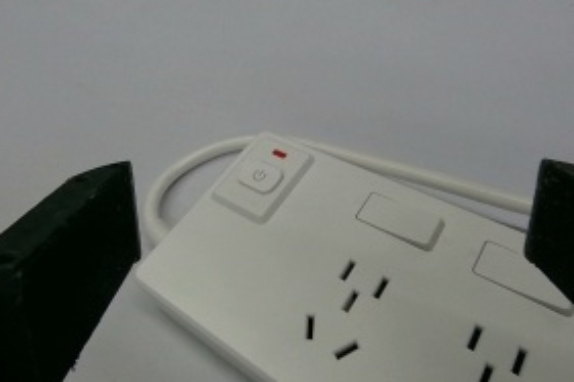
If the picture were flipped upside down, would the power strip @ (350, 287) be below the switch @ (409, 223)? no
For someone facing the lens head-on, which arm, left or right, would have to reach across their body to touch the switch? right
